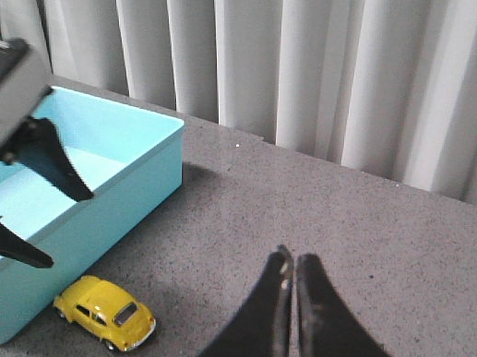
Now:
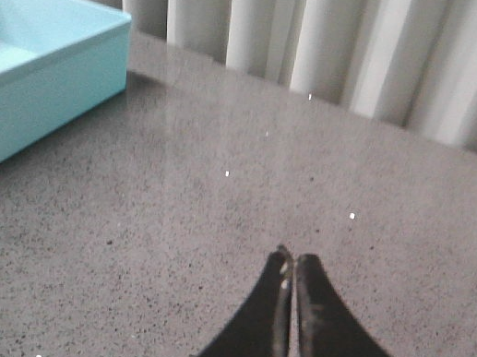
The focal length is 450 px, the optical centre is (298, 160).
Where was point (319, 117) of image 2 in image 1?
[373, 196]
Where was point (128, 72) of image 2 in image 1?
[184, 166]
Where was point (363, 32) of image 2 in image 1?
[413, 107]
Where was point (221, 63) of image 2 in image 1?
[271, 143]
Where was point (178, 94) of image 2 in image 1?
[231, 183]
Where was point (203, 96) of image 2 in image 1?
[255, 184]
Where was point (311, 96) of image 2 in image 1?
[363, 173]
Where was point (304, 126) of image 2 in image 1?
[359, 210]
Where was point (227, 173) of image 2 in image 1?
hidden
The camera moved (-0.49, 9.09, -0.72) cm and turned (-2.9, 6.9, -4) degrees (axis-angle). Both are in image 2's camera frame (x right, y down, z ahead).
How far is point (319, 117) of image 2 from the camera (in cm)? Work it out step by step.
Same point in image 1: (373, 196)
Lens distortion: small
Without the rotation = (373, 196) rotated by (2.9, -6.9, 4) degrees = (316, 176)
Disparity in y = 176 - 117 = 59 px
Pixels from centre = 176 - 160 = 16 px
Depth = (focal length * move down - pixels from centre * move ahead) / disparity = (450 * 9.09 - 16 * (-0.72)) / 59 = (4090.5 - (-11.52)) / 59 = 4102.02 / 59 = 69.5 cm
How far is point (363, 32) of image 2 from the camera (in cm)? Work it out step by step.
Same point in image 1: (413, 107)
Lens distortion: small
Without the rotation = (413, 107) rotated by (2.9, -6.9, 4) degrees = (361, 91)
Disparity in y = 91 - 32 = 59 px
Pixels from centre = 91 - 160 = -69 px
Depth = (focal length * move down - pixels from centre * move ahead) / disparity = (450 * 9.09 - (-69) * (-0.72)) / 59 = (4090.5 - 49.68) / 59 = 4040.82 / 59 = 68.5 cm
